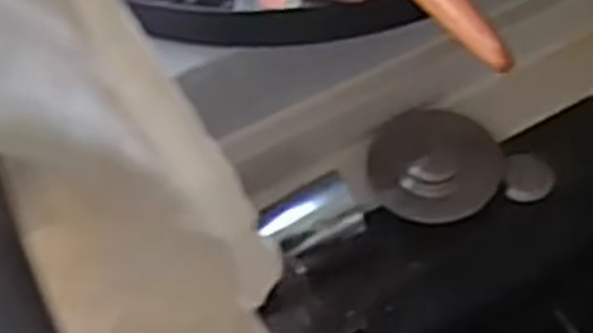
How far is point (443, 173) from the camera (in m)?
0.615
